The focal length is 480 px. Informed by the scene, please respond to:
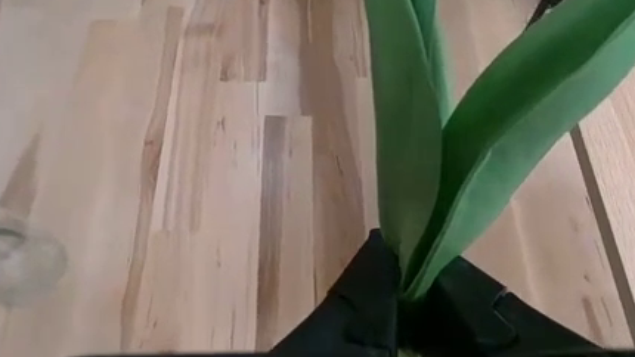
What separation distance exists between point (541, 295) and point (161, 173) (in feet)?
1.105

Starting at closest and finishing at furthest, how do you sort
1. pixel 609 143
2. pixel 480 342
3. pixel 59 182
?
pixel 480 342
pixel 609 143
pixel 59 182

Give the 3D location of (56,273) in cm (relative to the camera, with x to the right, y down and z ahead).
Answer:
(-19.7, 7.2, 38.5)

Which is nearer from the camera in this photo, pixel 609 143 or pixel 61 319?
pixel 609 143

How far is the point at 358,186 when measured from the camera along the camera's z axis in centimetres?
42.4

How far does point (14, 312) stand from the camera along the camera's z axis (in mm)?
372

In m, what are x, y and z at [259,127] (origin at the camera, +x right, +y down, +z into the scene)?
(-0.052, -0.047, 0.449)

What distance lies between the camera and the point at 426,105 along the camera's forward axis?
89mm

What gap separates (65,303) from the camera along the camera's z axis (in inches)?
14.77

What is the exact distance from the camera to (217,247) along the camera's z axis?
397 millimetres

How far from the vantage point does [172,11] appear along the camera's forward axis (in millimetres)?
510

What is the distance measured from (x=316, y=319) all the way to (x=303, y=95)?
41.3 centimetres

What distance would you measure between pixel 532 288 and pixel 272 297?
213mm

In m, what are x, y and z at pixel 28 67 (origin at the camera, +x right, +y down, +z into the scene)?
(-0.269, -0.105, 0.472)

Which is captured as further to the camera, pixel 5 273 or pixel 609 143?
pixel 5 273

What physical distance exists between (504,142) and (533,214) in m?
0.370

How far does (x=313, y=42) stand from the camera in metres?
0.498

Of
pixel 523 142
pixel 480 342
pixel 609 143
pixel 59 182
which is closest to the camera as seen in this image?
pixel 480 342

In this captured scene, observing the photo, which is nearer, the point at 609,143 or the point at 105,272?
the point at 609,143

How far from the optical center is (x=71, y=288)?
0.380 metres

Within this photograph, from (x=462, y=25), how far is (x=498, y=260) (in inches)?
10.59

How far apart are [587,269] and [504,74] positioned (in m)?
0.376

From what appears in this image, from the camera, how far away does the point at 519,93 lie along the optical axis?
0.279 feet
